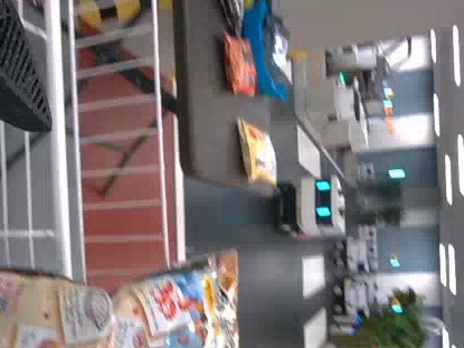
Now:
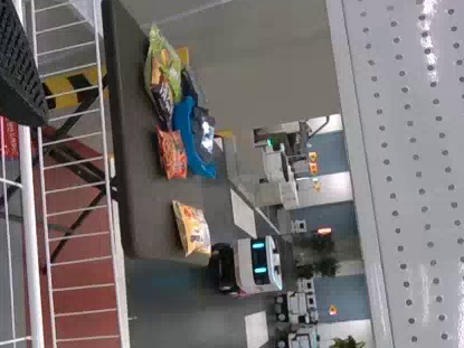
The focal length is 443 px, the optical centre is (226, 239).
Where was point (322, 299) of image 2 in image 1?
[383, 248]
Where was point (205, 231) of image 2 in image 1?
[270, 157]
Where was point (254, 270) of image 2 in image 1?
[317, 211]
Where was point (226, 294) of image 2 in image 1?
[285, 235]
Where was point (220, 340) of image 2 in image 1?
[276, 280]
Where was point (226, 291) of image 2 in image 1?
[285, 231]
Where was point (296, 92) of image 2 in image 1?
[386, 3]
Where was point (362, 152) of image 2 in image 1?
out of view
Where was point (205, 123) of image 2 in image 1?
[278, 35]
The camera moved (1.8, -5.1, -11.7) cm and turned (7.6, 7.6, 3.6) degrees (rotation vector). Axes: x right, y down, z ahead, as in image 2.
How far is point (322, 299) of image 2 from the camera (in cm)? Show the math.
In image 1: (383, 248)
Lens distortion: small
Without the rotation = (383, 248) rotated by (-7.6, -7.6, -3.6) degrees = (323, 298)
Parallax in x = 323 - 322 = 1 px, too small to triangulate
Estimated depth ~ 785.2 cm
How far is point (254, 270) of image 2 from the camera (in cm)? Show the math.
In image 1: (317, 211)
Lens distortion: small
Without the rotation = (317, 211) rotated by (-7.6, -7.6, -3.6) degrees = (257, 266)
Parallax in y = 266 - 270 = -4 px, too small to triangulate
Estimated depth ~ 463.0 cm
